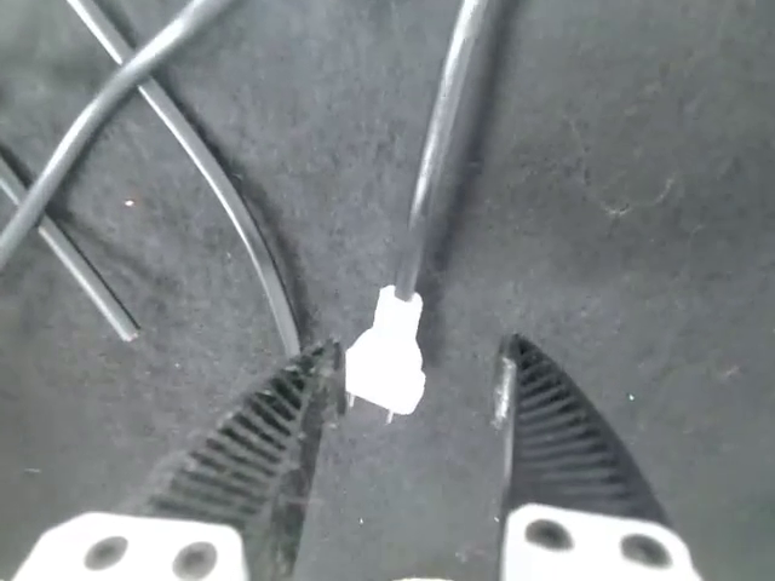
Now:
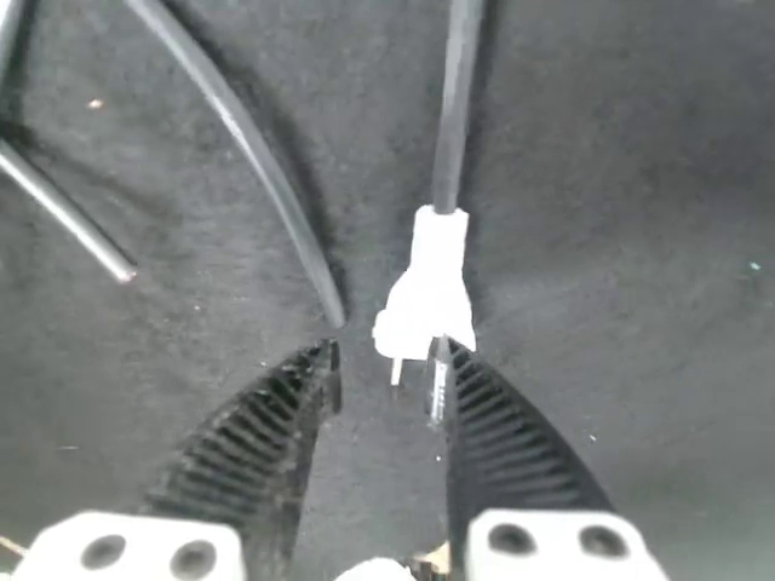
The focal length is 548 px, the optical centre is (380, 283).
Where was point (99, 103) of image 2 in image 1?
[133, 203]
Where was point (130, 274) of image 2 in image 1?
[131, 335]
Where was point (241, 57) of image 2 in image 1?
[252, 189]
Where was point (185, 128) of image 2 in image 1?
[198, 231]
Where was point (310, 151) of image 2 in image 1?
[293, 261]
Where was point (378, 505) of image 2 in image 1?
[303, 553]
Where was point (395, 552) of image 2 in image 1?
out of view
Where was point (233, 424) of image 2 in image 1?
on the gripper
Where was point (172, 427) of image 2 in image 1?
[132, 463]
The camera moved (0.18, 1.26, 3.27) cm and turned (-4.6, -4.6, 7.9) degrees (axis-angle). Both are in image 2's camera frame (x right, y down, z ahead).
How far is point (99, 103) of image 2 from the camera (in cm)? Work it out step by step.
Same point in image 1: (133, 203)
Lens distortion: small
With the camera's turn undone = (133, 203) rotated by (4.6, 4.6, -7.9) degrees = (170, 192)
Shift in y = 192 − 103 = 89 px
Pixels from centre = 192 − 283 = -91 px
Depth = (focal length × move down − pixels from centre × move ahead) ÷ shift = (548 × 1.26 − (-91) × 3.27) ÷ 89 = (690.48 − (-297.57)) ÷ 89 = 988.05 ÷ 89 = 11.1 cm
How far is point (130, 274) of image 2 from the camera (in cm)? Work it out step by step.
Same point in image 1: (131, 335)
Lens distortion: small
With the camera's turn undone = (131, 335) rotated by (4.6, 4.6, -7.9) degrees = (190, 319)
Shift in x = 190 − 130 = 60 px
Pixels from centre = 190 − 380 = -190 px
Depth = (focal length × move right − pixels from centre × move ahead) ÷ shift = (548 × 0.18 − (-190) × 3.27) ÷ 60 = (98.64 − (-621.3)) ÷ 60 = 719.94 ÷ 60 = 12.0 cm
